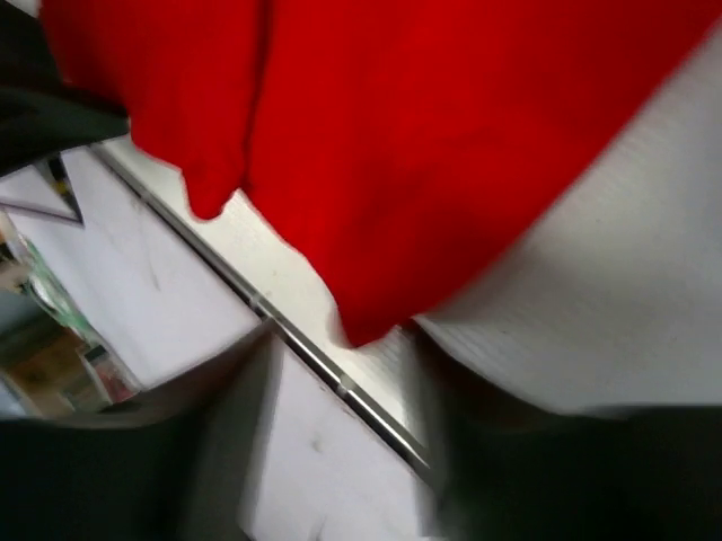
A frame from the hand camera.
Given the surface at (114, 264) and the surface at (464, 239), the farther one from the lens is the surface at (114, 264).
The range from the camera to the surface at (443, 467) is 3.1 inches.
From the look of it, the surface at (40, 50) is 7.3 inches from the camera.
